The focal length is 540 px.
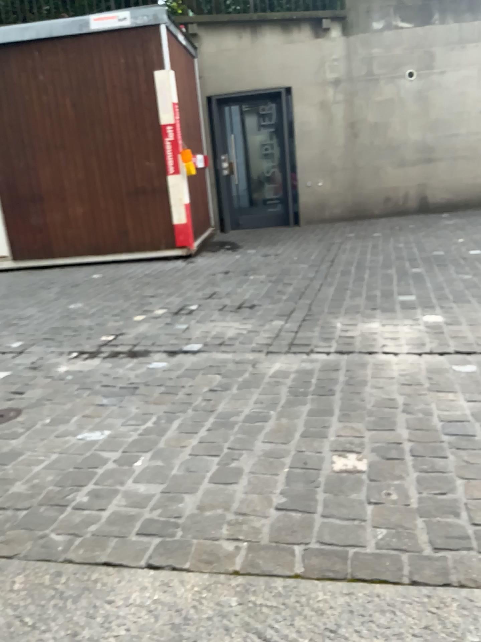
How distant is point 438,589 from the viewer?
1.06 m

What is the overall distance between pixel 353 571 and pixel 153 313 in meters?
2.90

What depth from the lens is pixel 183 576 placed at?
1.16 meters

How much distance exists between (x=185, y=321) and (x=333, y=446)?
204cm

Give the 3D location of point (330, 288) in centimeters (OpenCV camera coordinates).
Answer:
(69, -19, 407)

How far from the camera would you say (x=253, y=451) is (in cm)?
171

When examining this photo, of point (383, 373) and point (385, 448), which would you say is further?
point (383, 373)

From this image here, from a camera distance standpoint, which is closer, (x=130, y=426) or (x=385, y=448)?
(x=385, y=448)

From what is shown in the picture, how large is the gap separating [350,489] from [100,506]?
2.21 feet

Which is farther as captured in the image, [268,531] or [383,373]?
[383,373]

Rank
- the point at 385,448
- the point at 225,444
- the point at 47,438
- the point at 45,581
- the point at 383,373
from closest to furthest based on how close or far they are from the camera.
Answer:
1. the point at 45,581
2. the point at 385,448
3. the point at 225,444
4. the point at 47,438
5. the point at 383,373

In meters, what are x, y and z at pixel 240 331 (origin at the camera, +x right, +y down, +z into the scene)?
(0.01, 0.10, 3.25)

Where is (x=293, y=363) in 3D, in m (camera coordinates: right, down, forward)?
(0.26, 0.24, 2.58)

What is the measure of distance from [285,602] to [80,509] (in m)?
0.65

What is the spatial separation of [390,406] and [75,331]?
2272mm

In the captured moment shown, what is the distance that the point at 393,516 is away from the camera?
130 centimetres

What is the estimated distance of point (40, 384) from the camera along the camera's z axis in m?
2.55

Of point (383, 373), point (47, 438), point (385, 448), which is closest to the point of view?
point (385, 448)

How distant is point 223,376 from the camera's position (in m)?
2.48

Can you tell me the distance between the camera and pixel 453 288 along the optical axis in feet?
12.4

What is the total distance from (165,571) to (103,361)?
1792 millimetres

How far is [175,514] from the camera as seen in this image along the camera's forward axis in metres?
1.39

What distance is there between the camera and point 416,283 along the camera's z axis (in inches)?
157
